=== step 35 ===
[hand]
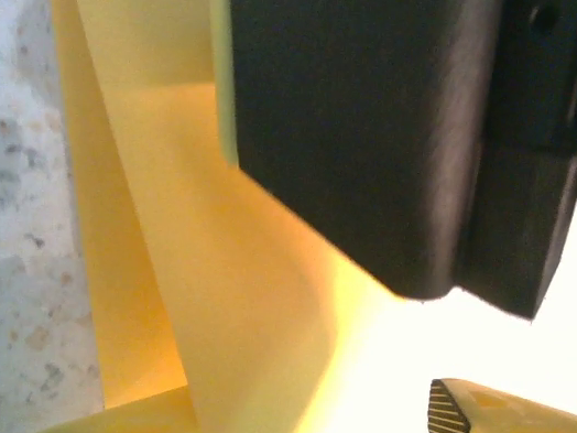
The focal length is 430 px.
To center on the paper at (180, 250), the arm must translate left.
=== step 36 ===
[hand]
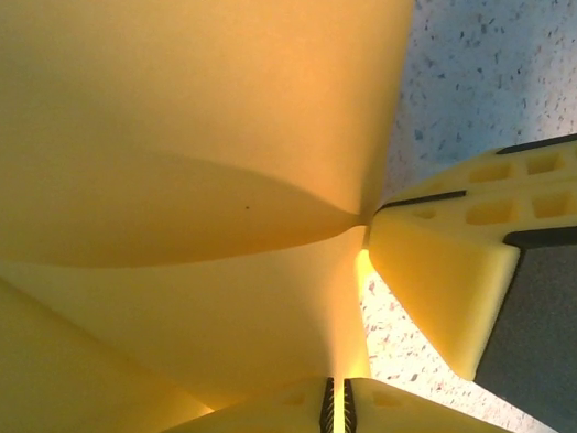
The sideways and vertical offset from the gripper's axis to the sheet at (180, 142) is 3cm to the left and 5cm up.
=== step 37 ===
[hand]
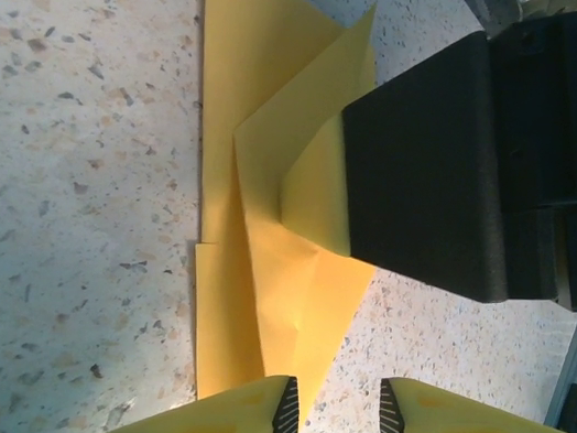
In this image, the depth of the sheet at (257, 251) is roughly 14cm.
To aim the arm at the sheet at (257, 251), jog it 3cm to the left and 1cm up.
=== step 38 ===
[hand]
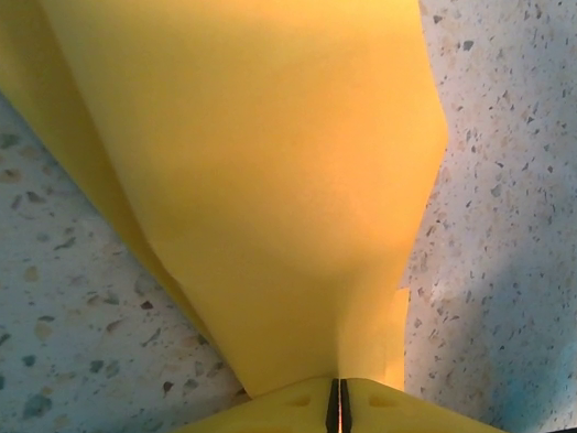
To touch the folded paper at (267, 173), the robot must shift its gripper 1cm to the left, 5cm up and 0cm forward.
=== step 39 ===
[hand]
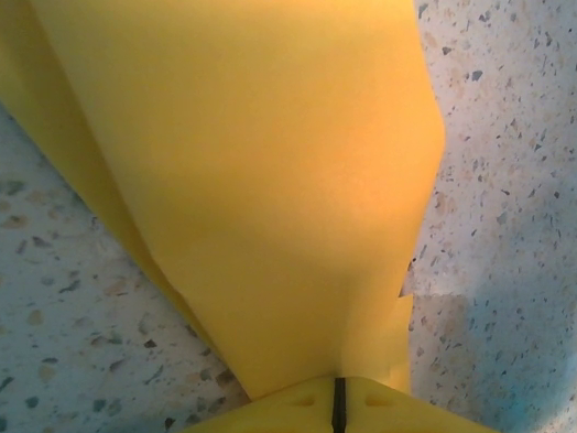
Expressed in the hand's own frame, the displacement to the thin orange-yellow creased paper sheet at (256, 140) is 1cm to the left, 6cm up and 0cm forward.
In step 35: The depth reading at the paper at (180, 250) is 9cm.
